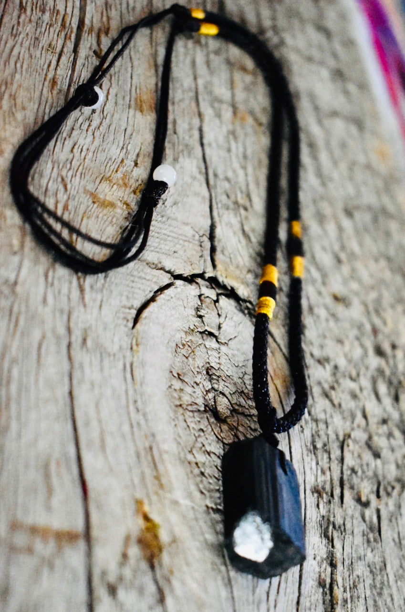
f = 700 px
What's the depth of the black knot on cord at (x=268, y=425) in this frame? Answer: 18.4 cm
Please report the distance between the lens and pixel (x=8, y=156). Answer: 18.3 cm
Tell me the distance from the camera to the raw black tourmaline pendant at (x=262, y=509). Answer: 16.3 cm
Please report the distance between the lens and pixel (x=182, y=444). Answer: 17.8 cm
